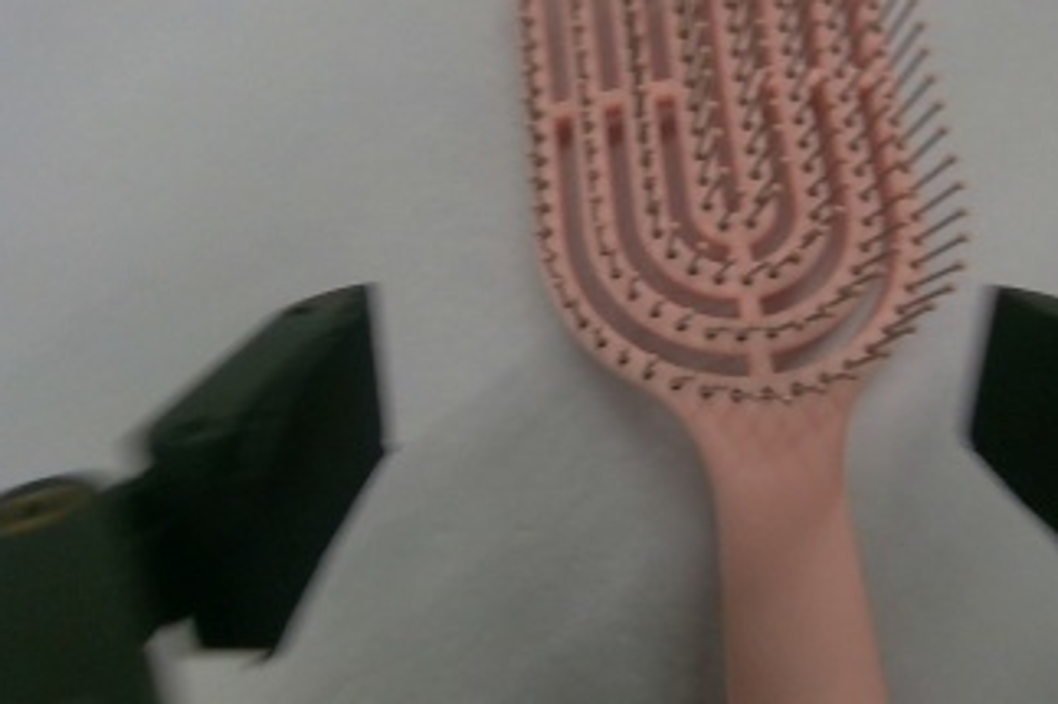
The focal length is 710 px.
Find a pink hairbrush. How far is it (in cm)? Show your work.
Location: (748, 234)
Endpoints: (569, 320), (948, 293)
Span in the image = √((948 - 569)² + (320 - 293)²) = 380 px
True span ≈ 7.3 cm
Distance from the camera = focal length · true span / span in the image = 710 · 7.3 / 380 = 13.6 cm
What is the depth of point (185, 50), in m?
0.155
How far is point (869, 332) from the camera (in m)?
0.122
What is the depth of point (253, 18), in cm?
15.5
